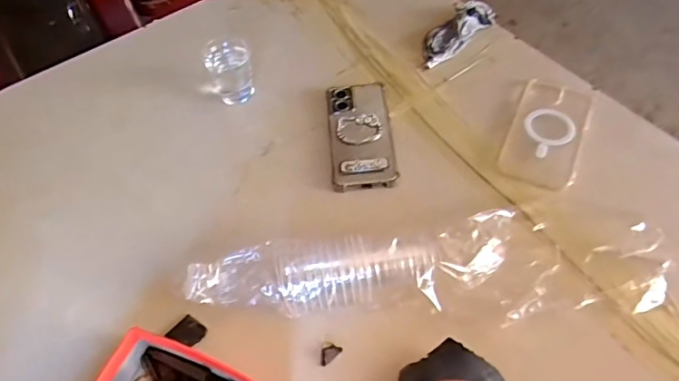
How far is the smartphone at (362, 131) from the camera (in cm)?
61.8
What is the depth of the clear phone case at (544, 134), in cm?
60.8
